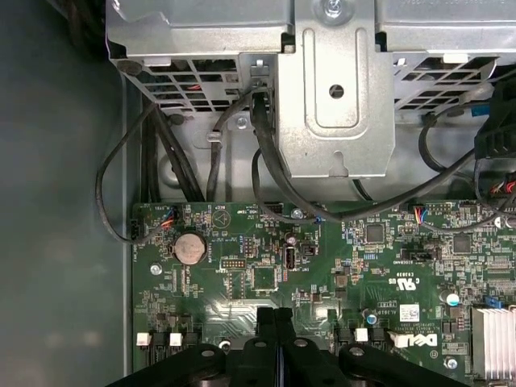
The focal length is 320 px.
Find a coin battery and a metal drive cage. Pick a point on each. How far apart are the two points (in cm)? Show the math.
Coin battery: at (192, 249), depth ≈ 20.7 cm
Metal drive cage: at (335, 80), depth ≈ 13.2 cm
Difference in the image plane ≈ 11.1 cm
Depth difference = 20.7 - 13.2 = 7.5 cm
Distance = sqrt(difference in the image plane^2 + depth difference^2) = sqrt(11.1^2 + 7.5^2) = 13.4 cm
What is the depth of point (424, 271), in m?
0.211
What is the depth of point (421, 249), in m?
0.210
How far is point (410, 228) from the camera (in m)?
0.212
